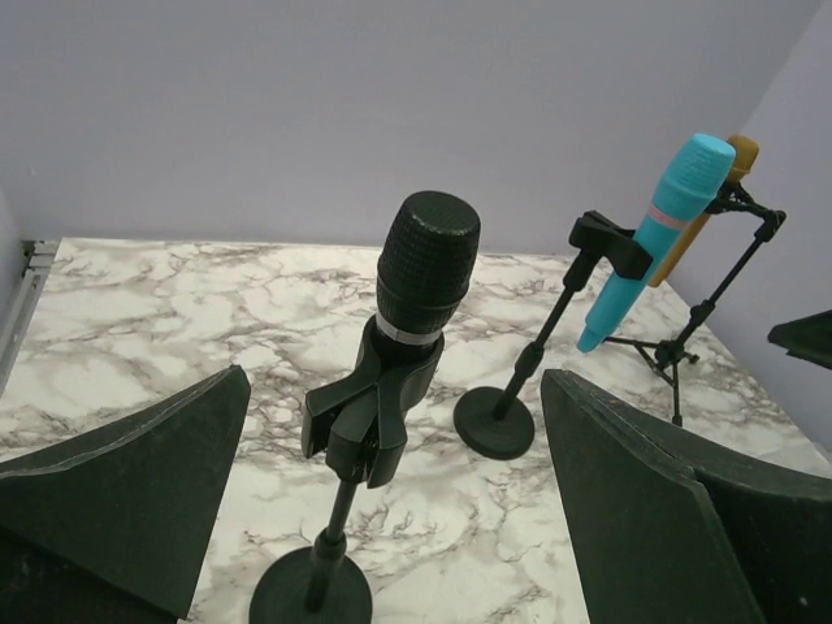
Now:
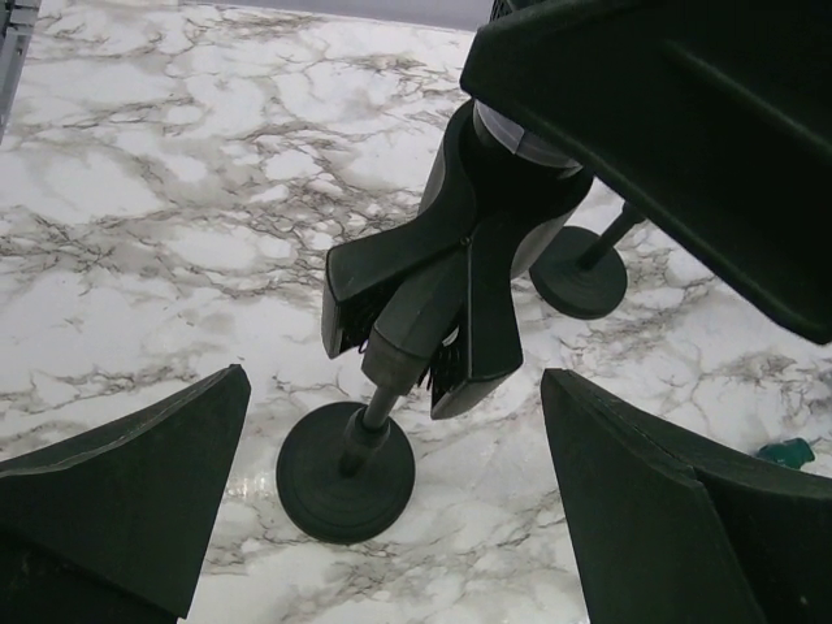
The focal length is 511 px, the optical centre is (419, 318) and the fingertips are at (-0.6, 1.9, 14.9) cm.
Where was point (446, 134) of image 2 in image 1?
[365, 328]
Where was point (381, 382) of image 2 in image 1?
[341, 465]
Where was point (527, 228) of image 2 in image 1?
[406, 374]
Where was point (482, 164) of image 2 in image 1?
[385, 345]
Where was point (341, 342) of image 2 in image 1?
[313, 449]
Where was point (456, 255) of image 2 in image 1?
[372, 391]
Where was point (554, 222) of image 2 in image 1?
[422, 371]
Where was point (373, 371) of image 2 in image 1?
[332, 459]
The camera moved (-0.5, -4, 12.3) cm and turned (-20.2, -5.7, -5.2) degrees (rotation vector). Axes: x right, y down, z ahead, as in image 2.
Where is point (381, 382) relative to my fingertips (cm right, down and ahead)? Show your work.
Same point in image 1: (341, 465)
Lens distortion: small
Without the rotation = (341, 465) rotated by (20.2, 5.7, 5.2) degrees = (390, 275)
Parallax in y = 275 − 382 = -107 px
Pixels from centre = 275 − 318 = -43 px
Depth = (focal length × move down − pixels from centre × move ahead) / parallax = (511 × (-4) − (-43) × 12.3) / (-107) = (-2044 − (-528.9)) / (-107) = -1515.1 / (-107) = 14.2 cm
Right of the camera = (x − centre x) × depth / focal length = (381 − 419) × 14.2 / 511 = -1.1 cm
Down from the camera = (y − centre y) × depth / focal length = (382 − 318) × 14.2 / 511 = 1.8 cm
Offset = (right, down, depth) − fingertips = (-1.1, 1.8, 14.2) − (-0.6, 1.9, 14.9) = (-0.5, -0.1, -0.7) cm
Between the fingers? yes
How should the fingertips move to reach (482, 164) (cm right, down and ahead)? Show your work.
Same point in image 1: (385, 345)
Lens distortion: small
Without the rotation = (385, 345) rotated by (20.2, 5.7, 5.2) degrees = (442, 159)
Parallax in x = 442 − 482 = -40 px
Pixels from centre = 442 − 419 = 23 px
Depth = (focal length × move right − pixels from centre × move ahead) / parallax = (511 × (-0.5) − 23 × 12.3) / (-40) = (-255.5 − 282.9) / (-40) = -538.4 / (-40) = 13.5 cm
Right of the camera = (x − centre x) × depth / focal length = (482 − 419) × 13.5 / 511 = 1.7 cm
Down from the camera = (y − centre y) × depth / focal length = (164 − 318) × 13.5 / 511 = -4.1 cm
Offset = (right, down, depth) − fingertips = (1.7, -4.1, 13.5) − (-0.6, 1.9, 14.9) = (2.3, -6.0, -1.4) cm
Between the fingers? no
